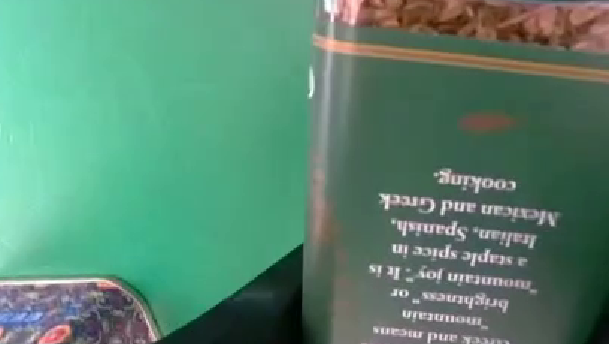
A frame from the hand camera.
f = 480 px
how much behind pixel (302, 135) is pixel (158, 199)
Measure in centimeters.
2.1 centimeters
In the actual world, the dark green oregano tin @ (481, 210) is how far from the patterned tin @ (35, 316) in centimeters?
13.4 centimeters
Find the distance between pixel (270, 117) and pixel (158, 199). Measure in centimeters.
4.1 centimeters
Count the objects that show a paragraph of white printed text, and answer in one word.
One
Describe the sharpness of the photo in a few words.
Slightly soft and blurry
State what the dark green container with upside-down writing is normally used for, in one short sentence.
It is used to store a dried spice for cooking.
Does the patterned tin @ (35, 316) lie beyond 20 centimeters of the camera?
no
